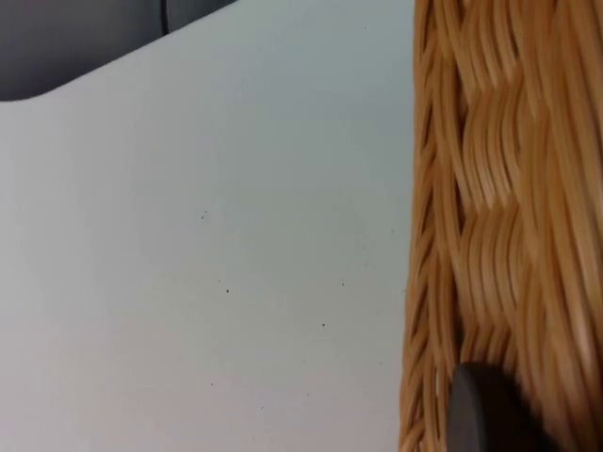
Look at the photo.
(1) Determine whether the surface at 174,352 is located at a distance greater than 40 cm from the camera. (yes/no)
Solution: No
(2) Checking: how far is the surface at 335,329 from my camera right now? Measure in cm. Number only.
Solution: 29
(3) Depth reading at the surface at 20,184? Measure in cm. Number only.
Solution: 28
